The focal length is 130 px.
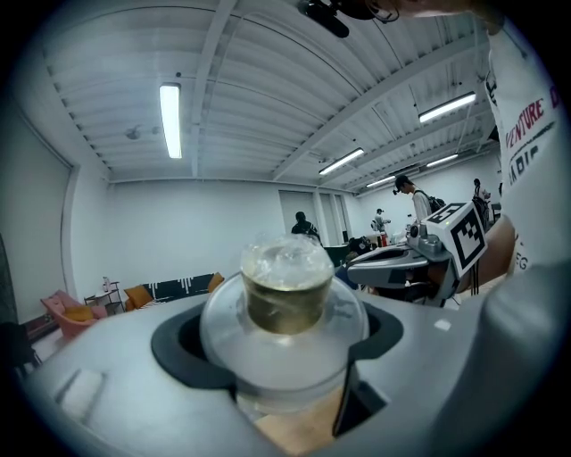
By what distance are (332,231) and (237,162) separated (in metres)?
4.187

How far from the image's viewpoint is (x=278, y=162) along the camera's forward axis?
3.086m

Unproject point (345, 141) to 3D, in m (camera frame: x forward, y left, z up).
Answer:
(2.480, -1.378, 1.845)

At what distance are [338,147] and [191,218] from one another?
360.9 centimetres

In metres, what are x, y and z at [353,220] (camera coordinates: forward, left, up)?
(5.456, -3.118, 0.232)

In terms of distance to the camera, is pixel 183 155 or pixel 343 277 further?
pixel 183 155

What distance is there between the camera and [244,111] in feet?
4.879

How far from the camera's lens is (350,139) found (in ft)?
7.899

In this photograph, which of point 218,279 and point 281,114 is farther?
point 218,279

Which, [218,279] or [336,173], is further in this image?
[336,173]

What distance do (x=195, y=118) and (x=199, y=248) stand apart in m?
2.319

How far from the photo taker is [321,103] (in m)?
1.490

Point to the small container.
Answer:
[284, 299]

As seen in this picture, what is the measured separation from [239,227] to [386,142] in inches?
164.16

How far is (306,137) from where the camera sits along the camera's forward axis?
7.420 ft

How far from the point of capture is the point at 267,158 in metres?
2.805

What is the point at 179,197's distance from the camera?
7.985 ft

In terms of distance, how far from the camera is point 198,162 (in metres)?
2.374
